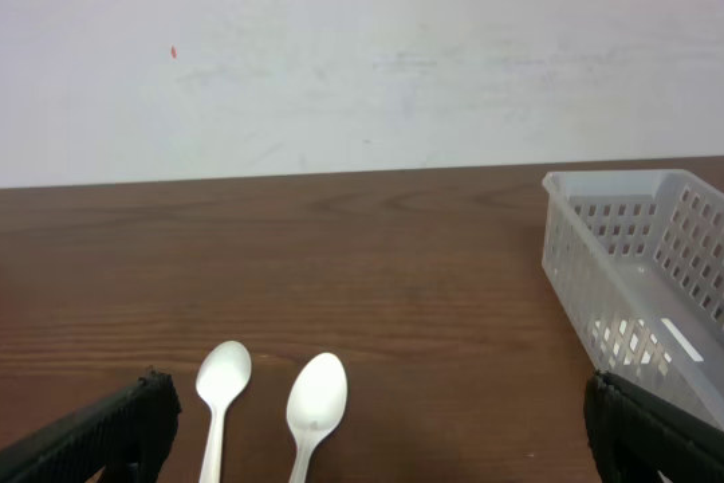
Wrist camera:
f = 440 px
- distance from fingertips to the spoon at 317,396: 20.3 centimeters
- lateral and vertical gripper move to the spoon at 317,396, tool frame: 3.8 centimeters left, then 14.2 centimeters down
